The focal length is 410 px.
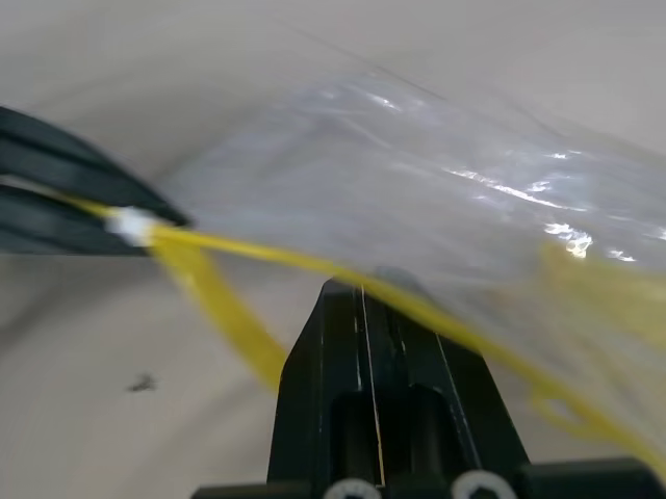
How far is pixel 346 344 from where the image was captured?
0.067m

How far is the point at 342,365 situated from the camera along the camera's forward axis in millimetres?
64

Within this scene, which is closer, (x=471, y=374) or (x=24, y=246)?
(x=471, y=374)

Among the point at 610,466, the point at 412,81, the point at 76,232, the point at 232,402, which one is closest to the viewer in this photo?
the point at 610,466

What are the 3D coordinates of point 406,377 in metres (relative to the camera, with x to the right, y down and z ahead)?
(0.012, 0.020, 0.062)

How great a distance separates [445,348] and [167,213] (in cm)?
7.9

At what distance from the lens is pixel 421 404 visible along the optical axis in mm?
60

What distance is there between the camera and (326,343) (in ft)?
0.221

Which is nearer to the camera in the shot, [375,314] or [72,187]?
[375,314]

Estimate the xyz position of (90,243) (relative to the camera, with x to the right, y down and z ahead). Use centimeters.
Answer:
(-6.4, -0.1, 11.0)

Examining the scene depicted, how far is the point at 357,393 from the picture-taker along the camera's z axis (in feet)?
0.197

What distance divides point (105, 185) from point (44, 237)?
0.069 ft

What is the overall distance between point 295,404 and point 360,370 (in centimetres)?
1.1

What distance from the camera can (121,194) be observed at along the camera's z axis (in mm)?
113

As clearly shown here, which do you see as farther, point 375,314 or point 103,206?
point 103,206

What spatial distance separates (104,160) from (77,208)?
0.015 metres

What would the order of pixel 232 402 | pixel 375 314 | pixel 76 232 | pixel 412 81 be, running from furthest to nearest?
pixel 412 81, pixel 232 402, pixel 76 232, pixel 375 314

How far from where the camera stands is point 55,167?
111 mm

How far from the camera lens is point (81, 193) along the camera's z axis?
4.40 inches

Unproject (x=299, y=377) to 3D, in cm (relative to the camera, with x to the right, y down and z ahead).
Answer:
(-0.4, 2.0, 6.4)

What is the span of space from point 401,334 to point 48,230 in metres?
0.098

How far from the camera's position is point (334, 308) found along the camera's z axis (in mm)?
75
